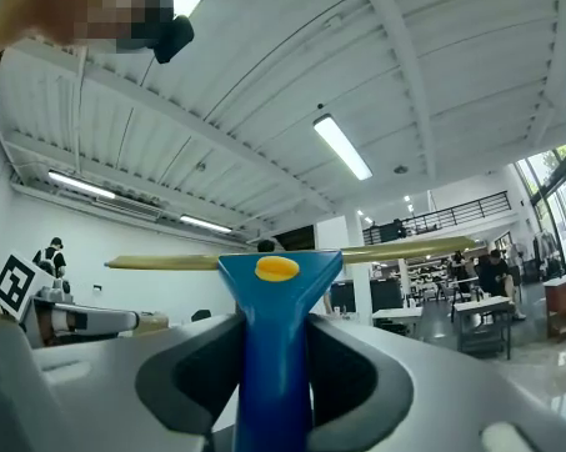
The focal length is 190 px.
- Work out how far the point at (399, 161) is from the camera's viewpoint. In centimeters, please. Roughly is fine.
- ~249 centimetres
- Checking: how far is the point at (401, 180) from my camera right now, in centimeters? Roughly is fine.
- ~296 centimetres
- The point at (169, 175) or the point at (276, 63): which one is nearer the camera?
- the point at (276, 63)
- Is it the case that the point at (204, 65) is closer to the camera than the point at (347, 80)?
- yes
